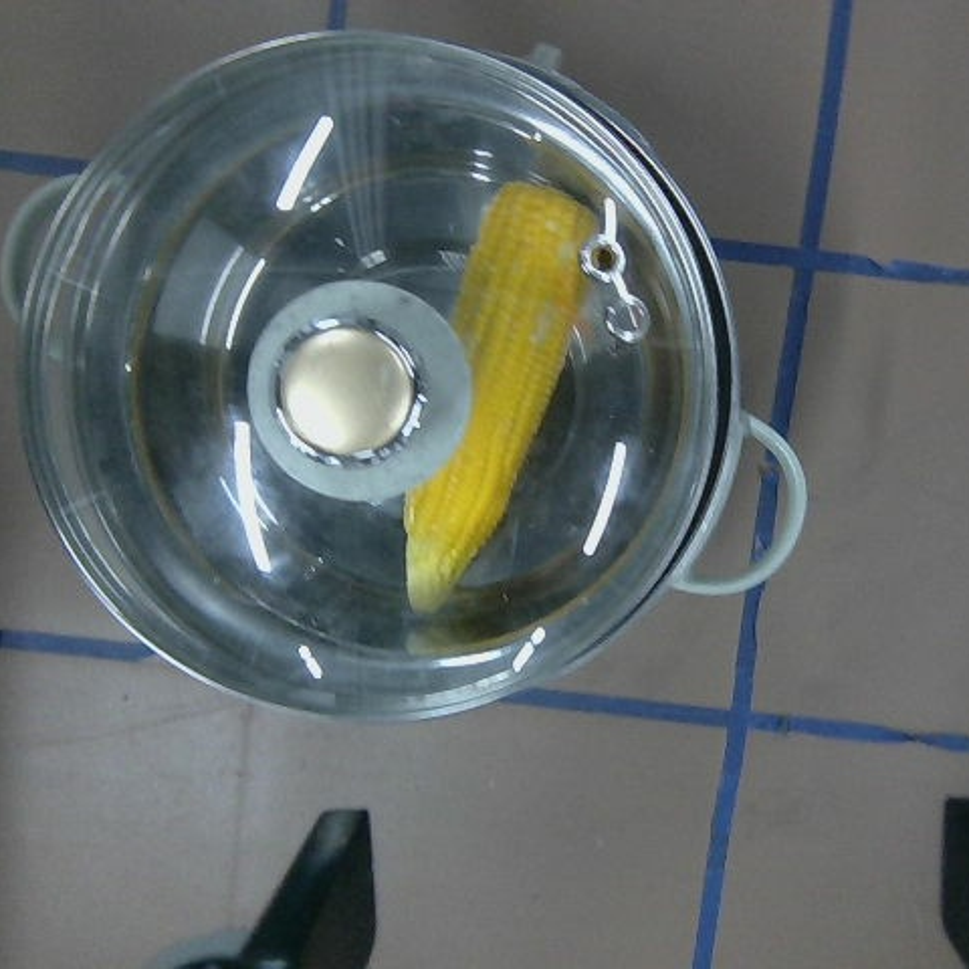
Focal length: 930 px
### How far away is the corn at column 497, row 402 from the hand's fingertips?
23.6 cm

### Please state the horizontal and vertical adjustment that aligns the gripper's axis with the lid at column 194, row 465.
left 16.6 cm, up 4.6 cm

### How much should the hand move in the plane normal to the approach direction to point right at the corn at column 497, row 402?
left 4.7 cm, up 7.1 cm

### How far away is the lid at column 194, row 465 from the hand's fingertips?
27.6 cm

